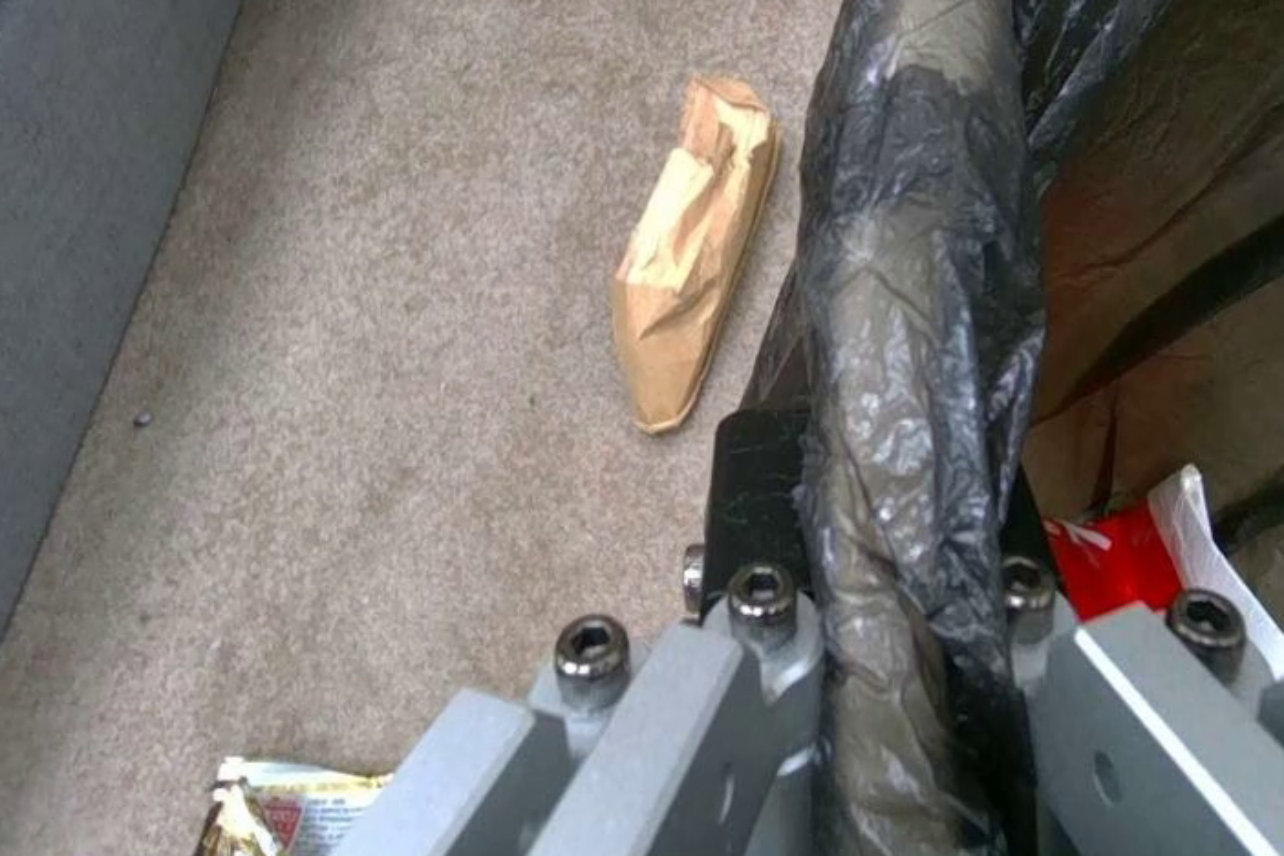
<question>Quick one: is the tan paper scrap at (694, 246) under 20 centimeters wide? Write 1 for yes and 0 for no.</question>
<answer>1</answer>
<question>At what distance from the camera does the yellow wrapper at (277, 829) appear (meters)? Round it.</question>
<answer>The yellow wrapper at (277, 829) sits about 0.44 meters away.</answer>
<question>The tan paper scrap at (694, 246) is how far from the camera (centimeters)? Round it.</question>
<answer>I'd estimate 57 centimeters.</answer>
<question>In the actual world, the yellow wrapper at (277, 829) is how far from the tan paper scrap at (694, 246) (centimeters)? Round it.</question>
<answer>Just about 33 centimeters.</answer>
